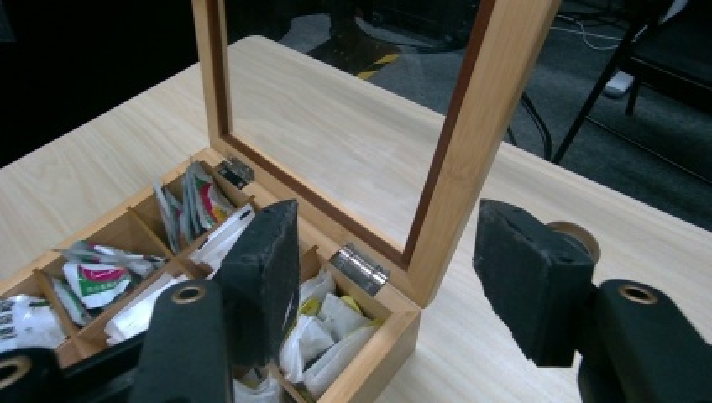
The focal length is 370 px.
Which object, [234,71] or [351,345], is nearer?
[351,345]

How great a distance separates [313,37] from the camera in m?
0.199

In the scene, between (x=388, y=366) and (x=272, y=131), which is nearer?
(x=388, y=366)

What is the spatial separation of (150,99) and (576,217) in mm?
539

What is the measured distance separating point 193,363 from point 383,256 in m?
0.176

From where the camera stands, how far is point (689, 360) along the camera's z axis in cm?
5.0

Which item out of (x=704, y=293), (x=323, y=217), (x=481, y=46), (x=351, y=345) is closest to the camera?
(x=481, y=46)

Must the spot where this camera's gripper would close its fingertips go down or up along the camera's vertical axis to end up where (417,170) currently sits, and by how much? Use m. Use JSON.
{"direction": "up", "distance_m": 0.022}

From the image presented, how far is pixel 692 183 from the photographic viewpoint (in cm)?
111.7

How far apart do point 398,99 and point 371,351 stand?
135 millimetres

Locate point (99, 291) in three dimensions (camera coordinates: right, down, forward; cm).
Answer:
(-17.8, 6.3, 25.2)

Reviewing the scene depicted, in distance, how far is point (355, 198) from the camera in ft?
0.749

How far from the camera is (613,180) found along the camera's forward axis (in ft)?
3.781

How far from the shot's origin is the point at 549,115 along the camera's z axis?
1.353m

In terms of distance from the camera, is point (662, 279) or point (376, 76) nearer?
point (376, 76)

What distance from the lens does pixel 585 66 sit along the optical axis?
4.980ft

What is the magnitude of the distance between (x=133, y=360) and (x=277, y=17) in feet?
0.650

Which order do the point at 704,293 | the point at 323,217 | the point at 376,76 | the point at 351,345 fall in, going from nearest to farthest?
1. the point at 376,76
2. the point at 351,345
3. the point at 323,217
4. the point at 704,293

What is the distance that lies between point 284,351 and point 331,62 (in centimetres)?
16.4

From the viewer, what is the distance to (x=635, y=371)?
0.050 metres

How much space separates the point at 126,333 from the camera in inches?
9.13

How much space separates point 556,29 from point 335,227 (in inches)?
76.80

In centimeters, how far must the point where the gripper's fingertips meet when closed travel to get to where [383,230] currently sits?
11.0

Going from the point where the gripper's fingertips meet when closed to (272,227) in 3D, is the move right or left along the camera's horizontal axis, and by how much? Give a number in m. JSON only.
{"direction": "left", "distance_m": 0.028}

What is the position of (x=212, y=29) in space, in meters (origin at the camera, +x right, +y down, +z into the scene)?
(-0.099, -0.119, 0.252)

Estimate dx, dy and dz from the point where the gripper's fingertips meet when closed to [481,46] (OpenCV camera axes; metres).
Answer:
(0.038, -0.064, 0.023)

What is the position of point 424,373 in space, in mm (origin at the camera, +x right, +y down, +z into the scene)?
(49, 124, 261)
